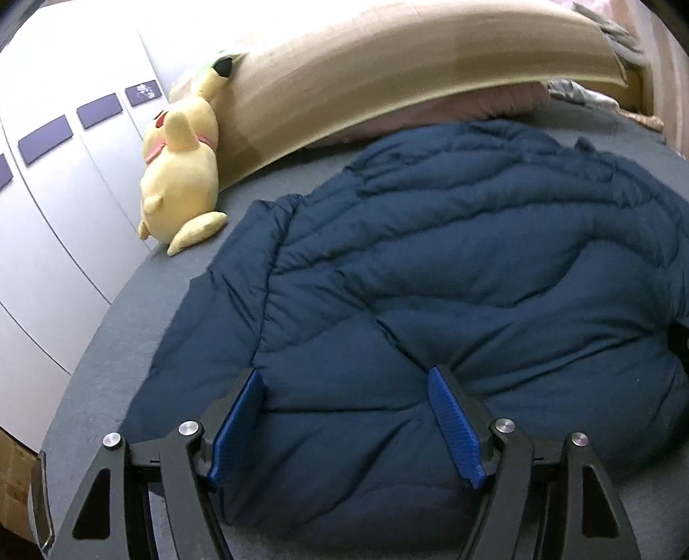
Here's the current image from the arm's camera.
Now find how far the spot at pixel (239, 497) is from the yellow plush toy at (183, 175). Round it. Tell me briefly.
Close to 0.46 m.
